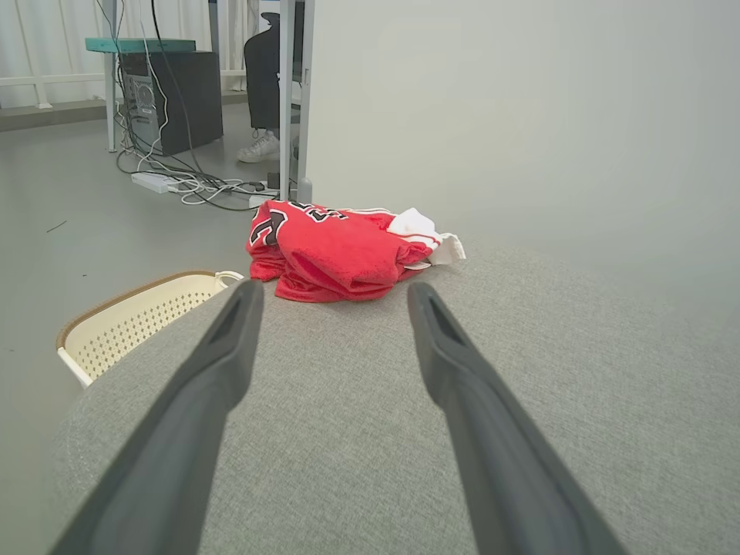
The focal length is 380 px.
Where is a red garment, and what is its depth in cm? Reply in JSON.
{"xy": [335, 259], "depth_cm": 31.7}
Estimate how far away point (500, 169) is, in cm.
74.3
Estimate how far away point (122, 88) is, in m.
1.818
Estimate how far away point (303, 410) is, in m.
0.252
